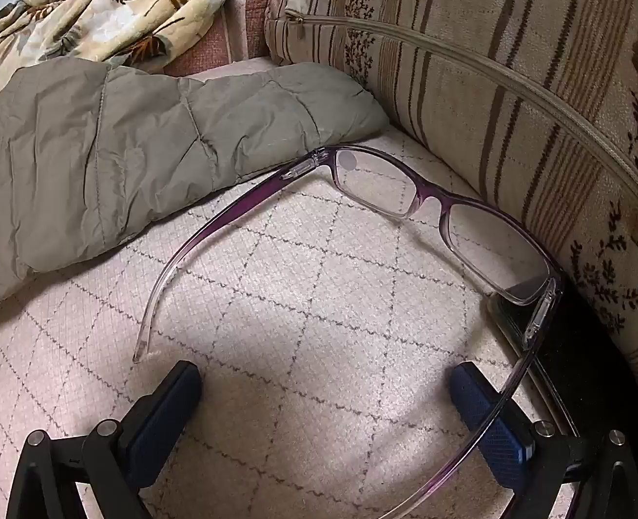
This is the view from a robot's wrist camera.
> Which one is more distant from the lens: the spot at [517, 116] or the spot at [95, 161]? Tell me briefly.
The spot at [95, 161], by depth.
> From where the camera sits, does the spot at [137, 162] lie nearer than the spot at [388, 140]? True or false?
True
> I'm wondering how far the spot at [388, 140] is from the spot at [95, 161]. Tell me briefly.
Approximately 23 centimeters.
